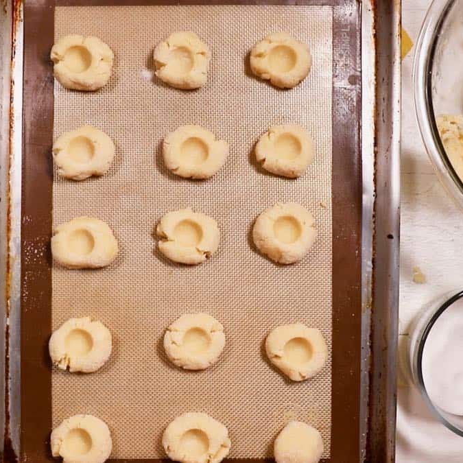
> In three-dimensional space, how far apart are the unbaked cookie dough ball near (194, 152) and the spot at pixel (281, 46)? Roughly is fine. Tell me briefly.
I'd say 0.11m.
> Could you estimate how far the beige silicone baking mat near (219, 197) is from the camera? Roughly is fine. Tell me briefly.
The beige silicone baking mat near (219, 197) sits about 0.76m away.
> How far does the camera sit from the unbaked cookie dough ball near (194, 152)? Roughly is fine. Tell me briefly.
It's about 0.76m away.
> Kindly provide the distance between the beige silicone baking mat near (219, 197) and the spot at pixel (444, 75). Roughly is fine. Tell me briefly.
Roughly 0.21m.
> At what distance from the camera does the spot at pixel (324, 388) appear? Roughly is fine. Tell me briefly.
0.76m.
> What is the depth value of the spot at pixel (444, 75)? Roughly is fine. Tell me briefly.
0.75m.
